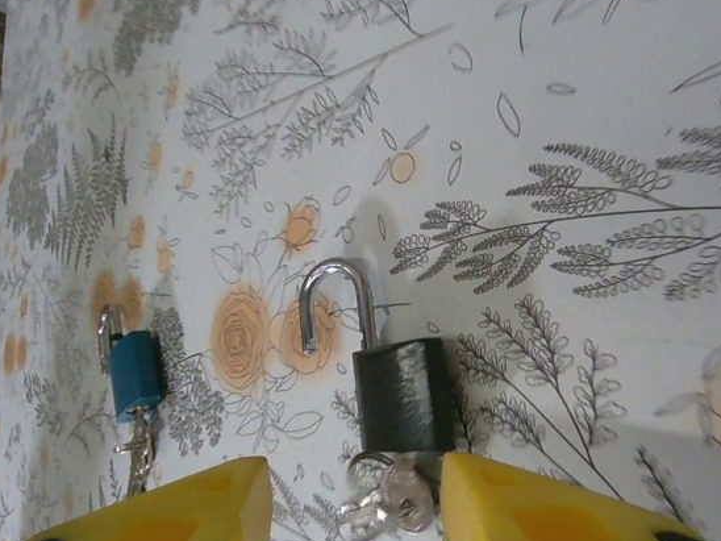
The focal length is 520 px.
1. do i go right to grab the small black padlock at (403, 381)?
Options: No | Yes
Yes
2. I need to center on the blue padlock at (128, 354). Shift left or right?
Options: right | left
left
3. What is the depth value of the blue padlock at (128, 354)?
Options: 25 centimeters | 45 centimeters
25 centimeters
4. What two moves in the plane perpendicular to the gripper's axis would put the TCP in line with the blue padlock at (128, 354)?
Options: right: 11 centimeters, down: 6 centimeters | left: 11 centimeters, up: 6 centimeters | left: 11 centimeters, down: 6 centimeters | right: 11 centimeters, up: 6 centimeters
left: 11 centimeters, down: 6 centimeters
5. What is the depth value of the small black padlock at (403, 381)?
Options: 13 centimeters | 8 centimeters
13 centimeters
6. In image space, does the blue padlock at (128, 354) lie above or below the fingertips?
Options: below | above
above
